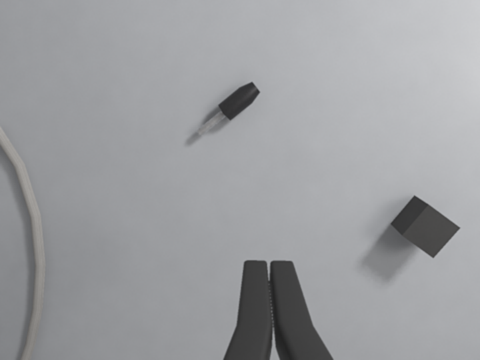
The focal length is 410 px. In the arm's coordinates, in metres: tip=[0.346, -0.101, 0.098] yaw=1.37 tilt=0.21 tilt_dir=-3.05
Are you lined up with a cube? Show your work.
Cube: pixel (425, 226)
Going straight down, the gripper lands at: (267, 199)
Error right in the picture ≈ 0.080 m
Error up in the picture ≈ -0.007 m
Picture right, in the arm's axes = (cos(yaw), sin(yaw)) = (cos(1.37), sin(1.37)) = (0.199, 0.980)
Picture up, in the arm's axes = (-sin(yaw), cos(yaw)) = (-0.980, 0.199)
Move = error right · picture right + error up · picture up = 0.080 · (0.199, 0.980) + (-0.007) · (-0.980, 0.199) = (0.023, 0.077) m
New position = tip + move = (0.346, -0.101) + (0.023, 0.077) = (0.369, -0.024) m
Length of the move = √(0.023² + 0.077²) = 0.080 m
Lined up (within 0.02 m)? 0.080 ≥ 0.02, so no
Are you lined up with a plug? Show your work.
Plug: pixel (233, 105)
Going straight down, the gripper lands at: (267, 199)
Error right in the picture ≈ -0.019 m
Error up in the picture ≈ 0.052 m
Picture right, in the arm's axes = (cos(yaw), sin(yaw)) = (cos(1.37), sin(1.37)) = (0.199, 0.980)
Picture up, in the arm's axes = (-sin(yaw), cos(yaw)) = (-0.980, 0.199)
Move = error right · picture right + error up · picture up = -0.019 · (0.199, 0.980) + 0.052 · (-0.980, 0.199) = (-0.055, -0.008) m
New position = tip + move = (0.346, -0.101) + (-0.055, -0.008) = (0.291, -0.109) m
Length of the move = √((-0.055)² + (-0.008)²) = 0.056 m
Lined up (within 0.02 m)? 0.056 ≥ 0.02, so no
